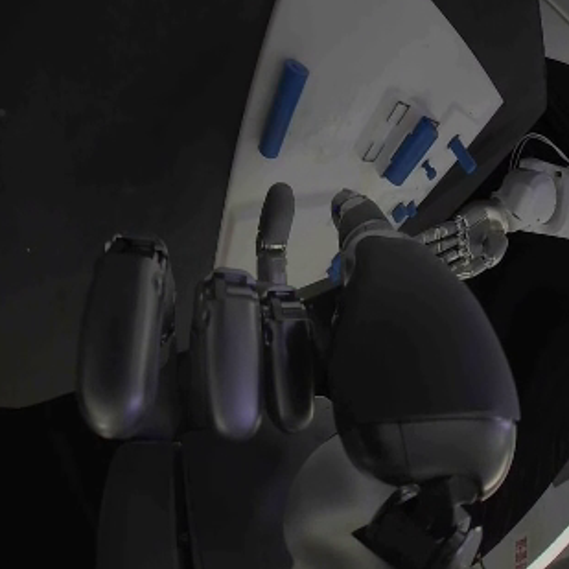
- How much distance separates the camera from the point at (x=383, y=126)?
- 6.9 inches.
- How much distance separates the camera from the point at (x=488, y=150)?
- 14.5 inches.
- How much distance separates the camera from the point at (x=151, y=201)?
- 6.0 inches.
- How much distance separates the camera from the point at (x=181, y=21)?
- 3.1 inches.
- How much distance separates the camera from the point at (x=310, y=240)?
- 11.5 inches.
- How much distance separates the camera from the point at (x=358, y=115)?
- 6.6 inches.
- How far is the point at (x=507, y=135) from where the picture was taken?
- 14.1 inches.
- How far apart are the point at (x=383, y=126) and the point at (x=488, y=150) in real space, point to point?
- 16.1 inches.
